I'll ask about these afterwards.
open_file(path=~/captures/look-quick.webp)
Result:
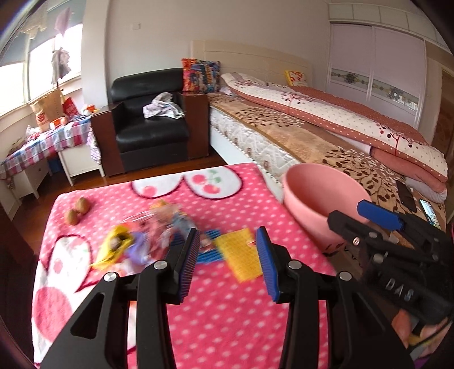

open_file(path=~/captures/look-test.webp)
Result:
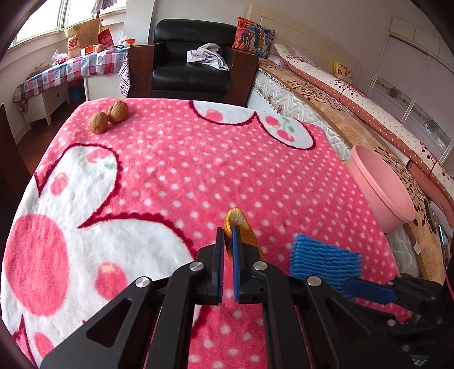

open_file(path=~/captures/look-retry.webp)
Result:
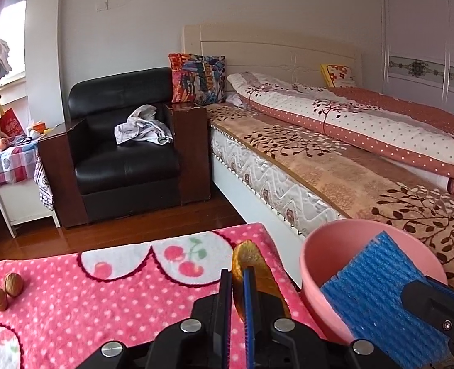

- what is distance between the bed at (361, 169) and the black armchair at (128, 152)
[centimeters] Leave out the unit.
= 110.3
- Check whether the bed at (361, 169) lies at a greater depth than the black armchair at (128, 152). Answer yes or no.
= no
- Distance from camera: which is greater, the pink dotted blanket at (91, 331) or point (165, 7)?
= point (165, 7)
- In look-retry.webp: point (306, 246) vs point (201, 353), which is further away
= point (306, 246)
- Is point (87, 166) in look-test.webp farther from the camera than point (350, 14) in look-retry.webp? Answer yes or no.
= no
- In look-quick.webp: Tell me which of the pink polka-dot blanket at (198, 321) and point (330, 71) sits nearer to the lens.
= pink polka-dot blanket at (198, 321)
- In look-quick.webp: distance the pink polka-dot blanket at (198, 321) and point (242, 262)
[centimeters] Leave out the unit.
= 9.9
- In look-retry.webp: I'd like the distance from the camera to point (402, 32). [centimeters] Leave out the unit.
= 204.5
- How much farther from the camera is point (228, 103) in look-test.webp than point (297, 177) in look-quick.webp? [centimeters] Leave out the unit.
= 82.3
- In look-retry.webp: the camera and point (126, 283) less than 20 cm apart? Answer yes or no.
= no
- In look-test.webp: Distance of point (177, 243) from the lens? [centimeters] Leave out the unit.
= 13.6
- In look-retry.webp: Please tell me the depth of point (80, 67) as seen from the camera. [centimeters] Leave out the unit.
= 153.0
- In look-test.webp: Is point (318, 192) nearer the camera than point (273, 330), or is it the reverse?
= point (273, 330)
